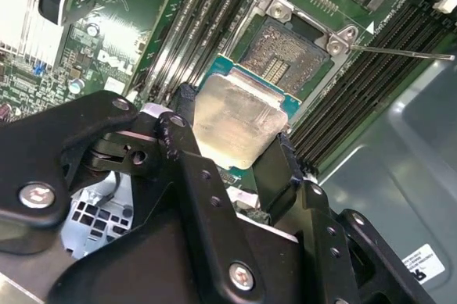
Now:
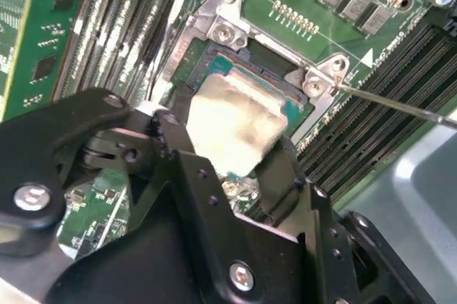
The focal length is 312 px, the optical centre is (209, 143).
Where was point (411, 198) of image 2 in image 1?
[401, 127]
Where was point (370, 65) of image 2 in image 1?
[372, 32]
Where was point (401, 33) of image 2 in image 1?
[393, 10]
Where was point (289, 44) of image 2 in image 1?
[318, 18]
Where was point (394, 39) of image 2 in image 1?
[388, 14]
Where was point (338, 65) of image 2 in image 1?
[350, 33]
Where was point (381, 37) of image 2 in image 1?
[379, 13]
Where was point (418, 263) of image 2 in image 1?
[404, 164]
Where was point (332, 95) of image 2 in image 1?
[347, 54]
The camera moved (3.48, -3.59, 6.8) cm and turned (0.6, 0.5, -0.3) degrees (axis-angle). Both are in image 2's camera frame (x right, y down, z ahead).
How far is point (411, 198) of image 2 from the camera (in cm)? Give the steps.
In image 1: (401, 127)
Lens distortion: small
Corrected for the turn = (401, 127) rotated by (-0.6, -0.5, 0.3) degrees = (397, 131)
Parallax in y = 131 - 198 = -67 px
Pixels from centre = 131 - 143 = -12 px
Depth = (focal length * move down - pixels from centre * move ahead) / parallax = (312 * (-3.59) - (-12) * 6.8) / (-67) = (-1120.08 - (-81.6)) / (-67) = -1038.48 / (-67) = 15.5 cm
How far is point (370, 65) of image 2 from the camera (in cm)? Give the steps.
In image 1: (372, 32)
Lens distortion: small
Corrected for the turn = (372, 32) rotated by (-0.6, -0.5, 0.3) degrees = (369, 37)
Parallax in y = 37 - 65 = -28 px
Pixels from centre = 37 - 143 = -106 px
Depth = (focal length * move down - pixels from centre * move ahead) / parallax = (312 * (-3.59) - (-106) * 6.8) / (-28) = (-1120.08 - (-720.8)) / (-28) = -399.28 / (-28) = 14.3 cm
